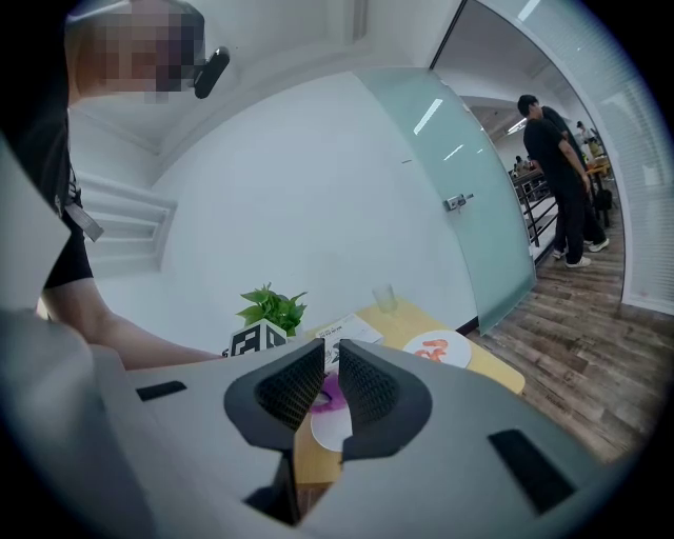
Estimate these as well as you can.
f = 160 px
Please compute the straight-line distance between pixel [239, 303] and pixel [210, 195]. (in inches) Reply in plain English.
About 34.4 inches, straight-line.
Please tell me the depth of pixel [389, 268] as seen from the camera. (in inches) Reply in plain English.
I'd say 38.8 inches.
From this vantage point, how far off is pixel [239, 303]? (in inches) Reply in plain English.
40.6 inches, roughly.
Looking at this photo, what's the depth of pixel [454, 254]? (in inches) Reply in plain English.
It's about 38.0 inches away.
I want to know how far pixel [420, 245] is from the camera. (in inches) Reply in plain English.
Its depth is about 38.3 inches.
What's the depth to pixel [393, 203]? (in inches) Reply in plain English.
I'd estimate 38.1 inches.
